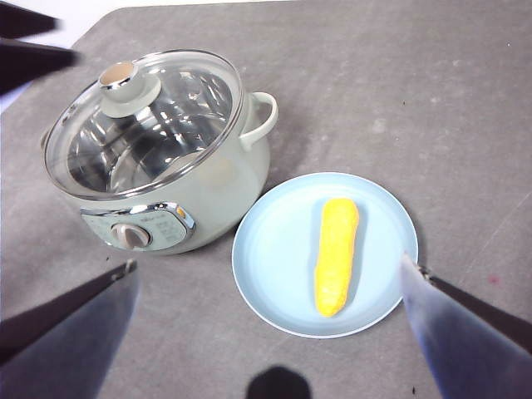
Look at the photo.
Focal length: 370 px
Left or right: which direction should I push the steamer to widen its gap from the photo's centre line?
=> Left.
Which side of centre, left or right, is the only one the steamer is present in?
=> Left.
